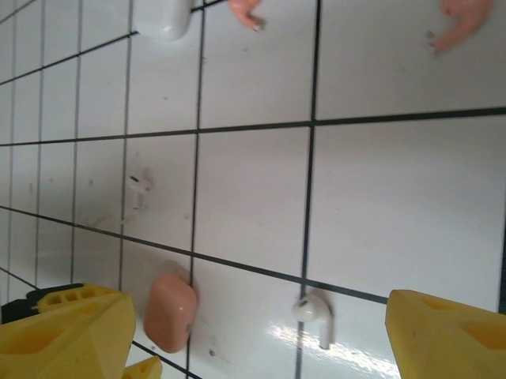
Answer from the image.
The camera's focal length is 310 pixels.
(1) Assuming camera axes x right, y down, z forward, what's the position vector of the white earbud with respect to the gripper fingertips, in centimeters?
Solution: (3.6, 3.6, 9.1)
